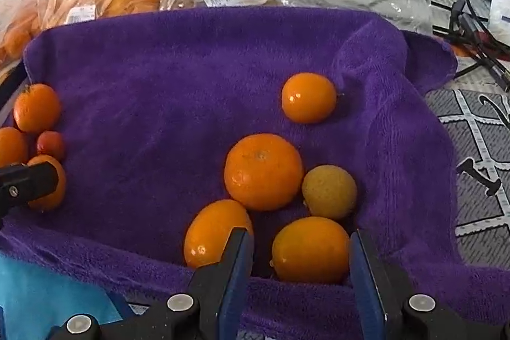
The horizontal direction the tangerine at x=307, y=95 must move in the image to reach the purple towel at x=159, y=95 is left.
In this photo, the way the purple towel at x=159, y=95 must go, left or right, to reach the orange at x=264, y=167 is right.
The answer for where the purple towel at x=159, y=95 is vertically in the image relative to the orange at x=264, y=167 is up.
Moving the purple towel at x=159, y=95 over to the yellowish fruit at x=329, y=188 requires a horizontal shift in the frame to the right.
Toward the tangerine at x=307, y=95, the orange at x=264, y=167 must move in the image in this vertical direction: up.
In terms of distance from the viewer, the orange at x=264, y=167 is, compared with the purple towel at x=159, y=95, closer.
